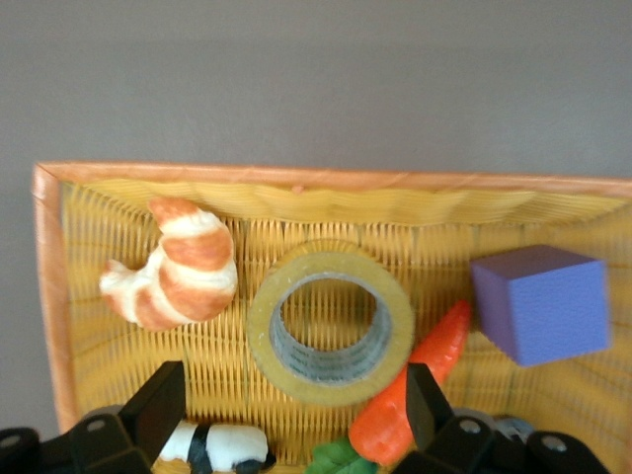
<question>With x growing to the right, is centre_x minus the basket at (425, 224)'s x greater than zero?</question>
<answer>no</answer>
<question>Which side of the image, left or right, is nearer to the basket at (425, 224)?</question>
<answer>right</answer>
